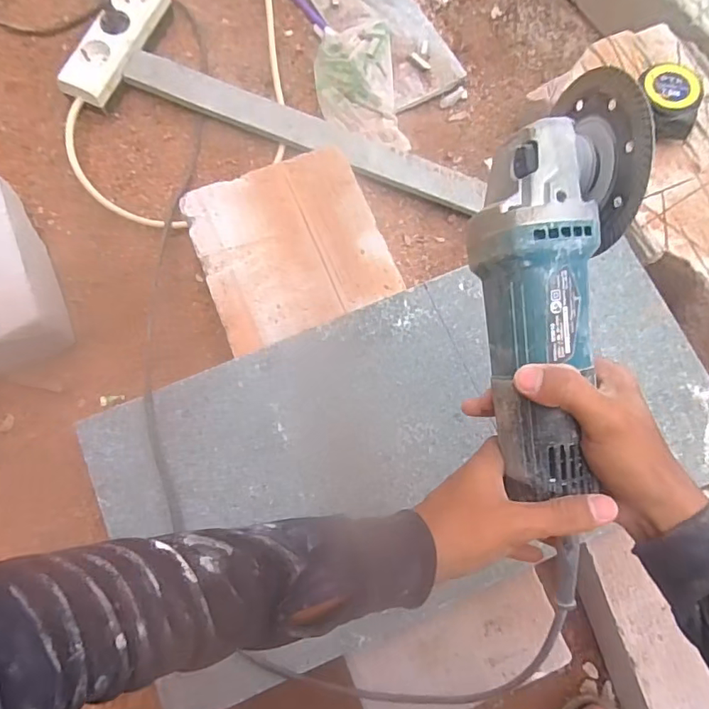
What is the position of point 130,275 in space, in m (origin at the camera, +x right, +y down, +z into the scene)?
(-0.274, -0.090, 0.672)

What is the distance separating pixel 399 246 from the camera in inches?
27.05

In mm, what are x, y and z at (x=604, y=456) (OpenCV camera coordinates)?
(144, 60, 283)

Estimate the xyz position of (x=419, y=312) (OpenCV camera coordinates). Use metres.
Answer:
(0.070, -0.040, 0.546)

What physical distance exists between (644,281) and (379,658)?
46.6 centimetres

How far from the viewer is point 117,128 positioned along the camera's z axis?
2.457 ft

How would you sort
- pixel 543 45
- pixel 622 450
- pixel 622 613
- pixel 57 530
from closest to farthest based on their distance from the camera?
pixel 622 450, pixel 622 613, pixel 57 530, pixel 543 45

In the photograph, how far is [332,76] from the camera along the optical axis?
76.9 centimetres

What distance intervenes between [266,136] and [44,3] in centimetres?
38.1

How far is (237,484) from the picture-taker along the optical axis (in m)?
0.494

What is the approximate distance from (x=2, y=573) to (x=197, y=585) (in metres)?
0.073

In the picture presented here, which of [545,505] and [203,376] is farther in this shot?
[203,376]

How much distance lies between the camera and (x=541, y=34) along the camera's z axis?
789mm

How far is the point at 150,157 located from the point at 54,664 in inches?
26.73

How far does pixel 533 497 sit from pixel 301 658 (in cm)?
27.8

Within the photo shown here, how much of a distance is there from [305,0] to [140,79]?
0.269 m

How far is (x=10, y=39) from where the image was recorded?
2.599 ft

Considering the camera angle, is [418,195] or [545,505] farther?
[418,195]

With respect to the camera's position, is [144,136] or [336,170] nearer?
[336,170]

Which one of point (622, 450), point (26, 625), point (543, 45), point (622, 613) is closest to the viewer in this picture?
point (26, 625)

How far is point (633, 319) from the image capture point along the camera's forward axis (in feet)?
1.743

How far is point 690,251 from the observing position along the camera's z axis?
1.817 feet

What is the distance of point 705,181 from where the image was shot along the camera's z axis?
0.585m
